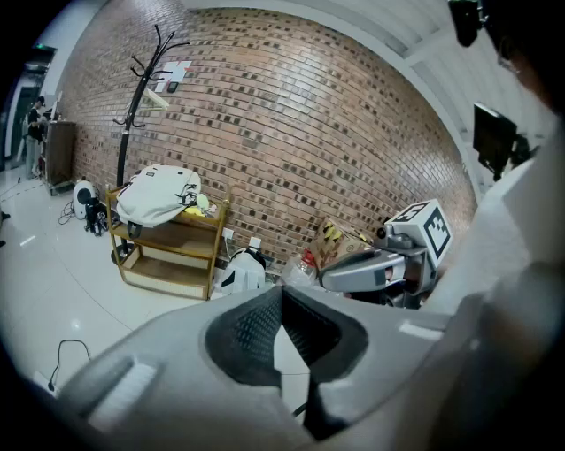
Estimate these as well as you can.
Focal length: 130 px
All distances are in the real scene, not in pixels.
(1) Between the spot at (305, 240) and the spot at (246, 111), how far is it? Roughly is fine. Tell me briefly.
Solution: Looks like 110 cm.
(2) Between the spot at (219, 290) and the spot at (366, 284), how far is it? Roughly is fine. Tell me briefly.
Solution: Looks like 113 cm.
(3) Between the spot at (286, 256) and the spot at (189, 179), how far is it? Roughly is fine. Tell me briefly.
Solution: Looks like 96 cm.
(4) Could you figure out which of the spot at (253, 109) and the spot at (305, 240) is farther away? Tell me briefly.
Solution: My answer is the spot at (305, 240).
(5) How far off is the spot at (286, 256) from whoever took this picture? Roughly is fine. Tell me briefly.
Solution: It's roughly 119 cm from the lens.
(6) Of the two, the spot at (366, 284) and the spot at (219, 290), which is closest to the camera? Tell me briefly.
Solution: The spot at (366, 284), by the look of it.
